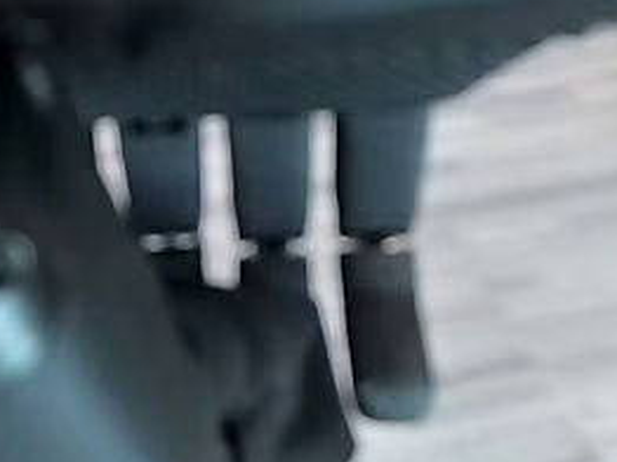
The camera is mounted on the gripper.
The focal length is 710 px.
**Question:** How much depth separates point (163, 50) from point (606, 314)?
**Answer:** 0.864 m

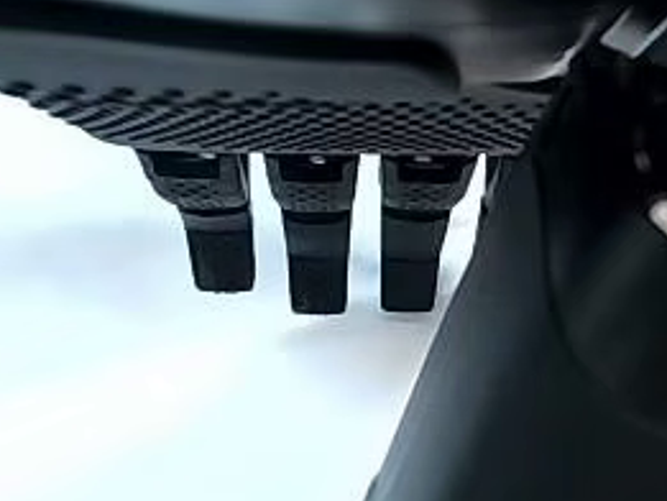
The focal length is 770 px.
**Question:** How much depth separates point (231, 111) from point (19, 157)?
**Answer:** 0.139 m

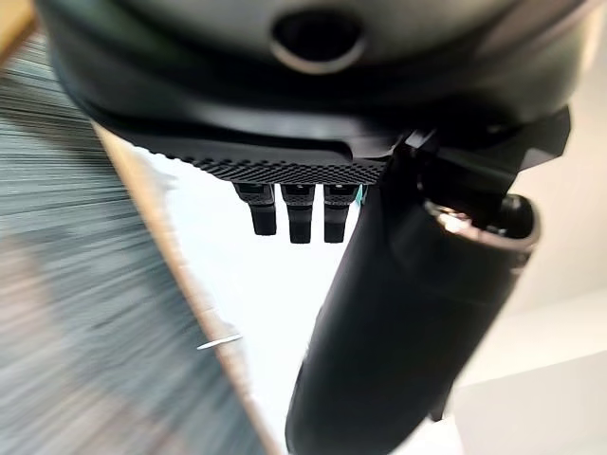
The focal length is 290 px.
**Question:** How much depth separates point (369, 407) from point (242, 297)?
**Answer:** 0.465 m

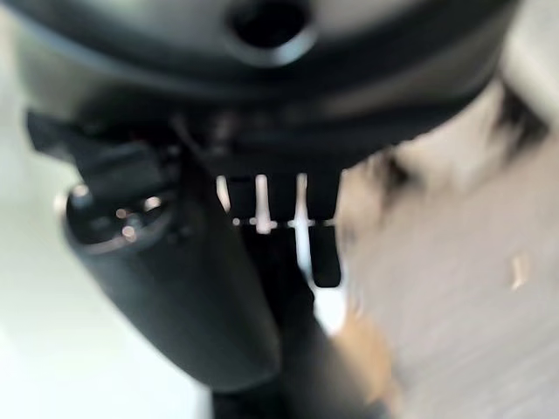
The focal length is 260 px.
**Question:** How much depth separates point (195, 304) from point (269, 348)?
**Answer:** 0.024 m

